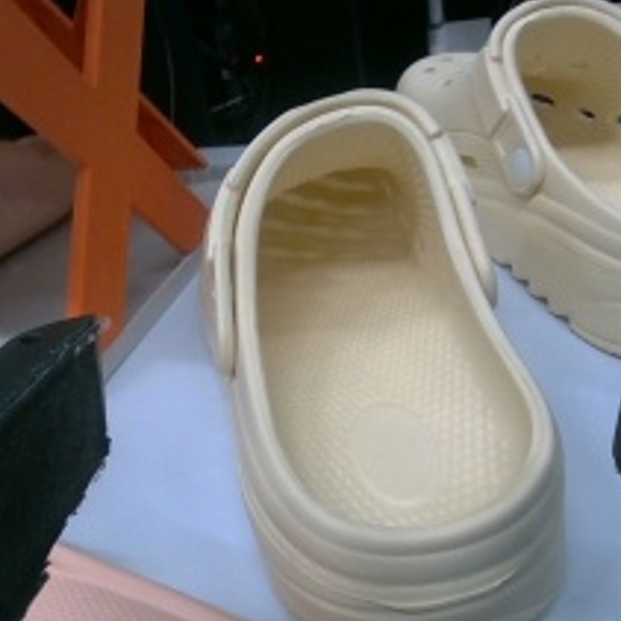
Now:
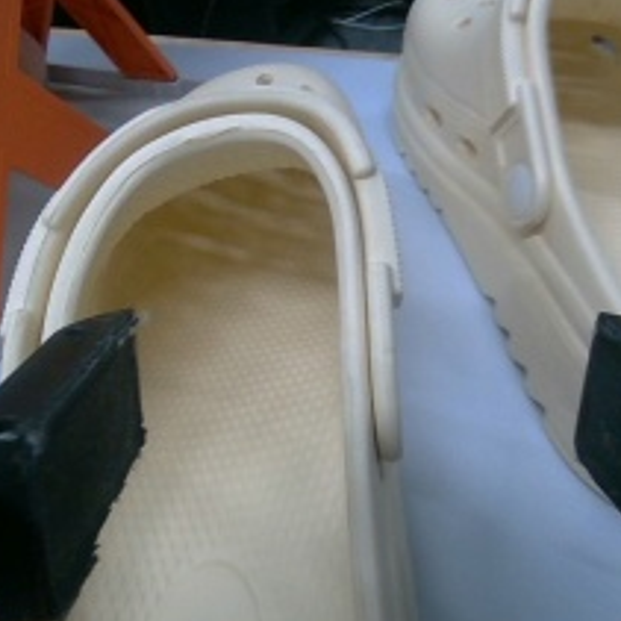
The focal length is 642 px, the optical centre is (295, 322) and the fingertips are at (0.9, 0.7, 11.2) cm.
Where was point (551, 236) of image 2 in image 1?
[550, 190]
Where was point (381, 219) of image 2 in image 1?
[453, 159]
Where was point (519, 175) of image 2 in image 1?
[518, 156]
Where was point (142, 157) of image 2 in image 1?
[287, 141]
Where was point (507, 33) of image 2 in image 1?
[491, 69]
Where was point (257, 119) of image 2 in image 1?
[361, 108]
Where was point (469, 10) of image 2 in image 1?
[447, 76]
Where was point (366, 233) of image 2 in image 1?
[446, 172]
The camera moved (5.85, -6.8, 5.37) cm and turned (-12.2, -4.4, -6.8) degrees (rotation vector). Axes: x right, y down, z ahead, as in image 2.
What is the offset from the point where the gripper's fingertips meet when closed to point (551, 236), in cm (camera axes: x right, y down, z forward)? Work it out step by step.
Same point in image 1: (550, 190)
Lens distortion: small
With the camera's turn undone = (550, 190) rotated by (12.2, 4.4, 6.8) degrees = (653, 70)
Shift in y = 70 − 236 = -166 px
Pixels from centre = 70 − 322 = -252 px
Depth = (focal length × move down − pixels from centre × move ahead) / shift = (642 × (-6.8) − (-252) × 5.37) / (-166) = (-4365.6 − (-1353.24)) / (-166) = -3012.36 / (-166) = 18.1 cm
Right of the camera = (x − centre x) × depth / focal length = (551 − 295) × 18.1 / 642 = 7.2 cm
Down from the camera = (y − centre y) × depth / focal length = (236 − 322) × 18.1 / 642 = -2.4 cm
Offset = (right, down, depth) − fingertips = (7.2, -2.4, 18.1) − (0.9, 0.7, 11.2) = (6.3, -3.1, 6.9) cm
Would closing now pinch that exact spot? no
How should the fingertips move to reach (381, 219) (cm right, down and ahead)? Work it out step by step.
Same point in image 1: (453, 159)
Lens distortion: small
With the camera's turn undone = (453, 159) rotated by (12.2, 4.4, 6.8) degrees = (551, 23)
Shift in y = 23 − 219 = -196 px
Pixels from centre = 23 − 322 = -299 px
Depth = (focal length × move down − pixels from centre × move ahead) / shift = (642 × (-6.8) − (-299) × 5.37) / (-196) = (-4365.6 − (-1605.63)) / (-196) = -2759.97 / (-196) = 14.1 cm
Right of the camera = (x − centre x) × depth / focal length = (381 − 295) × 14.1 / 642 = 1.9 cm
Down from the camera = (y − centre y) × depth / focal length = (219 − 322) × 14.1 / 642 = -2.3 cm
Offset = (right, down, depth) − fingertips = (1.9, -2.3, 14.1) − (0.9, 0.7, 11.2) = (1.0, -3.0, 2.9) cm
Would closing now pinch that exact spot? no
